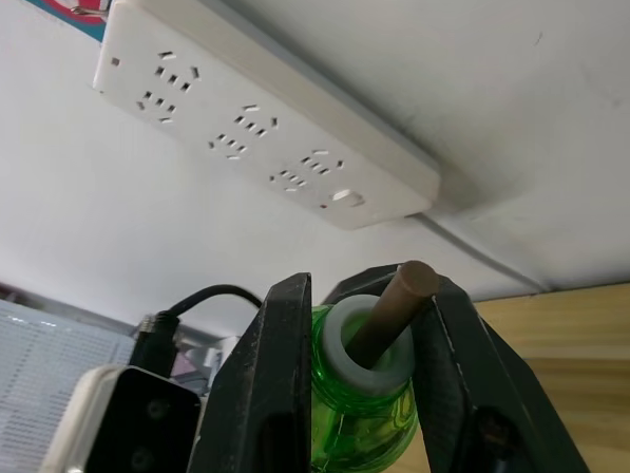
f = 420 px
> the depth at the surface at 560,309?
13.1 inches
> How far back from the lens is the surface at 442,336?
2.9 inches
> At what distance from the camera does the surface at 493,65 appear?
7.0 inches
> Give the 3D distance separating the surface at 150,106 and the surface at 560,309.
13.2 inches
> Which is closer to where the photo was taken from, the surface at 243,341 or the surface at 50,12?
The surface at 243,341
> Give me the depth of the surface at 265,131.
8.4 inches
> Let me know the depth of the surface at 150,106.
8.4 inches
